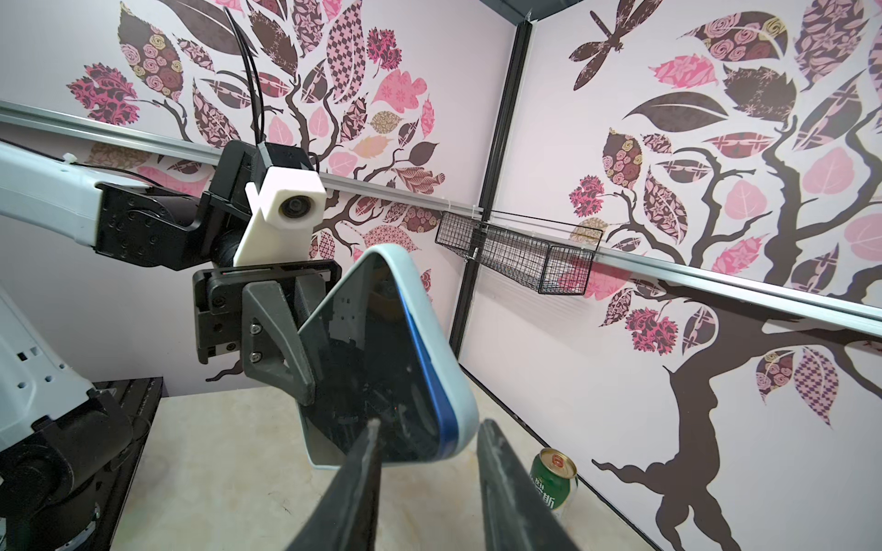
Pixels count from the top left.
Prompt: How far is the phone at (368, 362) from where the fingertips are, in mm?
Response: 40 mm.

